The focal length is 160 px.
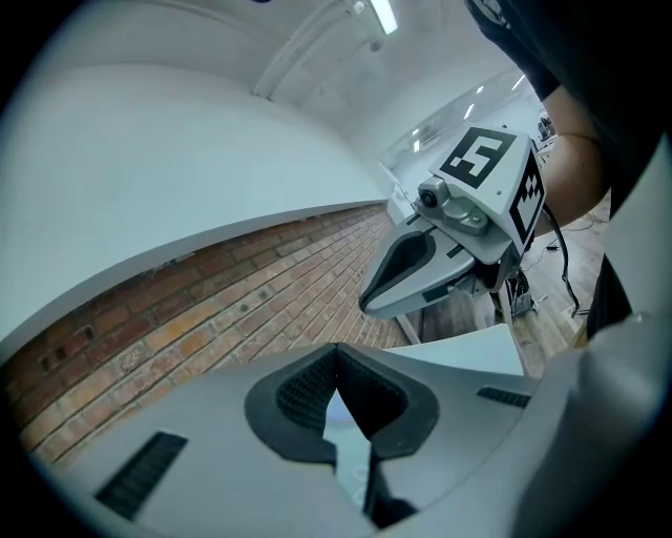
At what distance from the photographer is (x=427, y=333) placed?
1521 mm

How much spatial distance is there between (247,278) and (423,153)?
6.404m

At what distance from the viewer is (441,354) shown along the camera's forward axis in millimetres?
418

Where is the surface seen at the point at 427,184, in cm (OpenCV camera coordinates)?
(8.0, -7.1, 12.1)

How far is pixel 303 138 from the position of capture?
4.004ft

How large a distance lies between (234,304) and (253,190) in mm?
442

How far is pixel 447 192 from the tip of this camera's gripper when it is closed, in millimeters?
145

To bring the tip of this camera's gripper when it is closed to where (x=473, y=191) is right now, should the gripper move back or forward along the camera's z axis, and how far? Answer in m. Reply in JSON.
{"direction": "back", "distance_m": 0.025}

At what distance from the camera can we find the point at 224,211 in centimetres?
43.9

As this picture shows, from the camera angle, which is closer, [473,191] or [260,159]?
[473,191]

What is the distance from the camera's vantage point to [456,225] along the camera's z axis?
110mm

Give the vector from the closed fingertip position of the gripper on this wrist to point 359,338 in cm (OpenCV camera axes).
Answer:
(12.1, 37.4, 74.0)

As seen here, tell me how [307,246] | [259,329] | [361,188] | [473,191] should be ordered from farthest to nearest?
1. [361,188]
2. [307,246]
3. [259,329]
4. [473,191]

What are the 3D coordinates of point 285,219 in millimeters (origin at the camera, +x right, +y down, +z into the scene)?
(-247, -215, 718)

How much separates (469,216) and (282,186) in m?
0.789

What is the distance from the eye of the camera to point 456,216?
0.106 meters

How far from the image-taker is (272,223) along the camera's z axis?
0.665 metres

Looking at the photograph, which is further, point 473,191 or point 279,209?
point 279,209

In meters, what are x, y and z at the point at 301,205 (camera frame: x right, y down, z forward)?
(-0.174, -0.292, 0.749)

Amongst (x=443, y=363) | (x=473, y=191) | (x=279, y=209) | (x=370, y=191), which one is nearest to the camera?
(x=473, y=191)

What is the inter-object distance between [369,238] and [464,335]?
4.179ft

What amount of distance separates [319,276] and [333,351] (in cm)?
74.8

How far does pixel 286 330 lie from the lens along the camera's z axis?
22.56 inches

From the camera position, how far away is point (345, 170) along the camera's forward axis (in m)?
1.585

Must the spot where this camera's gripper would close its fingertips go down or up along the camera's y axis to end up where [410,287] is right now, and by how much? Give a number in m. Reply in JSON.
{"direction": "up", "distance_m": 0.035}

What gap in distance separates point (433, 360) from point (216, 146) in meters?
1.188

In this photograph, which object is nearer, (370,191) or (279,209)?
(279,209)
